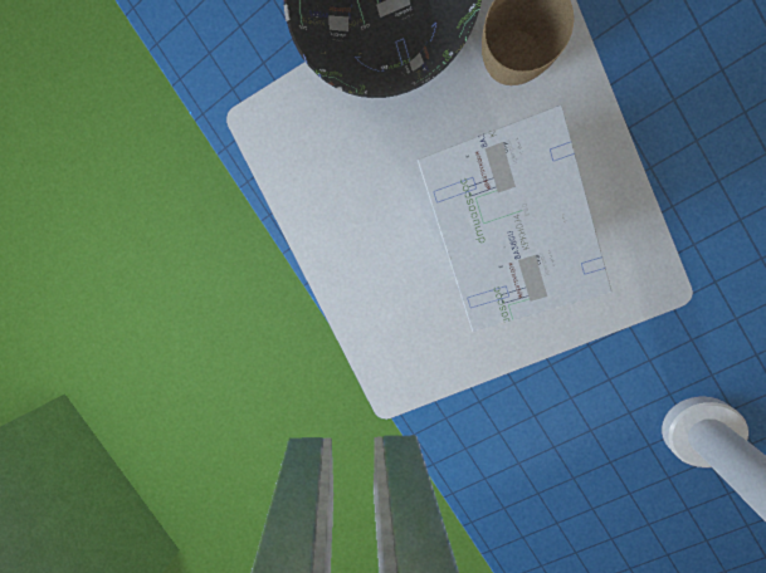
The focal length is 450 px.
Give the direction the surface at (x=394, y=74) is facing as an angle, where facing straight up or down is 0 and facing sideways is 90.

55 deg

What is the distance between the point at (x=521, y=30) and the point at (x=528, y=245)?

0.344 m

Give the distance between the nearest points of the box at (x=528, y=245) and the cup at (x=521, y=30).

0.061 m

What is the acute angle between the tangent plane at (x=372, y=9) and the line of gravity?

90 deg

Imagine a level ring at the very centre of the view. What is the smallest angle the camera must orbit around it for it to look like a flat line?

77 deg

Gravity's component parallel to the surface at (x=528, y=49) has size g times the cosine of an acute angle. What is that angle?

90 deg

